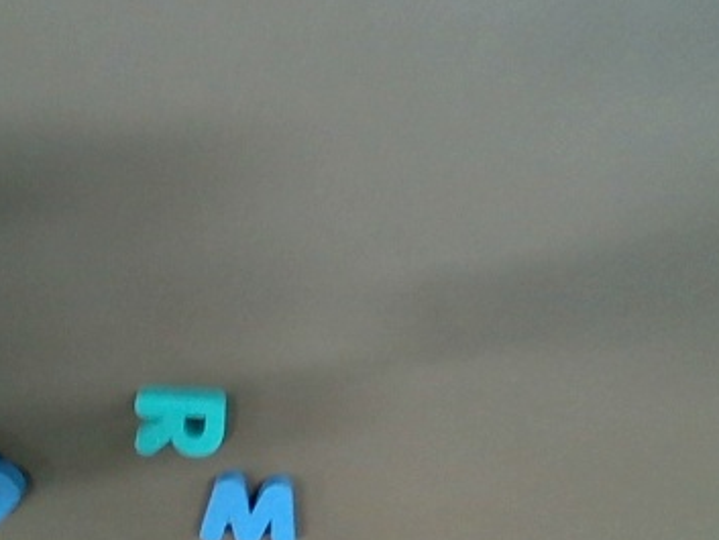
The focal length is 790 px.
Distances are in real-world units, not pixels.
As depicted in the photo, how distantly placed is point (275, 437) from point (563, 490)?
0.121 metres

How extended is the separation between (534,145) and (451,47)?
0.148 ft

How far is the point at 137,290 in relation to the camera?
0.283 metres

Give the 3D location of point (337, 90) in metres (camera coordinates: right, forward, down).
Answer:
(-0.008, 0.267, -0.060)

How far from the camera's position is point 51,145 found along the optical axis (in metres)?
0.263

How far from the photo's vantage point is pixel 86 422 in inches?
11.76

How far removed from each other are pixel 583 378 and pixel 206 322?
0.482ft

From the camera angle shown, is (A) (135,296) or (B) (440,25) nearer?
(B) (440,25)

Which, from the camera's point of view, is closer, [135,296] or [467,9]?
[467,9]

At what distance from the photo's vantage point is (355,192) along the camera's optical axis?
27.9 centimetres

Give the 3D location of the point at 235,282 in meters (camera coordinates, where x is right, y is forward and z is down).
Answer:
(-0.046, 0.286, 0.005)

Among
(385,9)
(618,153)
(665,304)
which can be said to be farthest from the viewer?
(665,304)

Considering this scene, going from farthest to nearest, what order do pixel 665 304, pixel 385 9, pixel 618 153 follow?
1. pixel 665 304
2. pixel 618 153
3. pixel 385 9

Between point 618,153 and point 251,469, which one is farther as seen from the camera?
point 251,469

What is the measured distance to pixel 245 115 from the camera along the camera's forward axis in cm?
26.7

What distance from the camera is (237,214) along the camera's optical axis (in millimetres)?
277

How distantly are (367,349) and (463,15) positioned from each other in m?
0.123

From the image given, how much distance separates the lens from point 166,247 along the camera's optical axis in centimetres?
27.9

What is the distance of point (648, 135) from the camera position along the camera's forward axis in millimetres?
282

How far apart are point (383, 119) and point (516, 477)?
6.15 inches

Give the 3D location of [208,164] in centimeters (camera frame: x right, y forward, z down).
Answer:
(-5.2, 27.1, -3.7)

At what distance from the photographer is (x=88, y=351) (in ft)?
0.949

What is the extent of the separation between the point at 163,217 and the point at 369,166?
0.074 m
